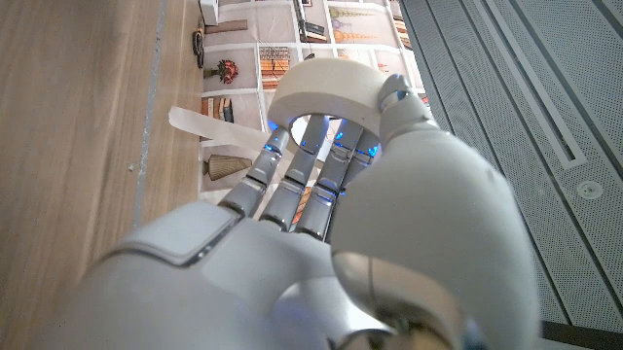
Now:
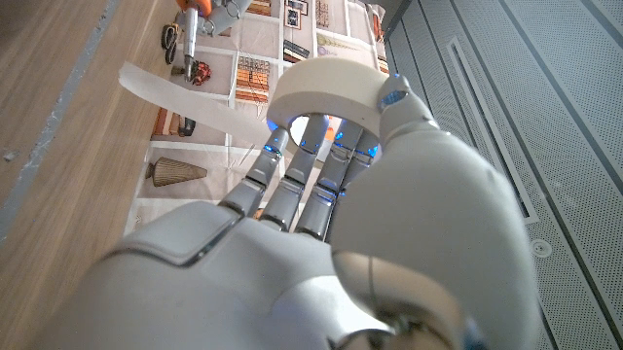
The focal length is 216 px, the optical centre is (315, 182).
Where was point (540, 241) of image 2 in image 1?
[590, 183]
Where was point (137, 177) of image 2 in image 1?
[197, 175]
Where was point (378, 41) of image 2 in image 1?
[391, 1]
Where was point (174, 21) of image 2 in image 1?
[198, 26]
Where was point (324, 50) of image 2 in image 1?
[338, 22]
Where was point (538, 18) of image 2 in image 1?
out of view
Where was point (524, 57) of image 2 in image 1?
out of view
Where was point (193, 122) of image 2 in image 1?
[231, 117]
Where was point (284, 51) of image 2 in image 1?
[300, 32]
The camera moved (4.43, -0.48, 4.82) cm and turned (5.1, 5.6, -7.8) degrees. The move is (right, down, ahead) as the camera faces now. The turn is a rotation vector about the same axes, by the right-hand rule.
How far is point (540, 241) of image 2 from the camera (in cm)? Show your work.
Same point in image 1: (590, 183)
Lens distortion: small
Corrected for the turn = (590, 183) rotated by (-5.1, -5.6, 7.8) degrees = (540, 234)
Disparity in y = 234 − 241 = -7 px, too small to triangulate
Depth by eye ≈ 98.9 cm
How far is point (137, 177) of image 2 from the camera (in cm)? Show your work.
Same point in image 1: (197, 175)
Lens distortion: small
Corrected for the turn = (197, 175) rotated by (-5.1, -5.6, 7.8) degrees = (169, 176)
Disparity in x = 169 − 137 = 32 px
Pixels from centre = 169 − 315 = -146 px
Depth = (focal length × move right − pixels from centre × move ahead) / disparity = (216 × 4.43 − (-146) × 4.82) / 32 = (956.88 − (-703.72)) / 32 = 1660.6 / 32 = 51.9 cm
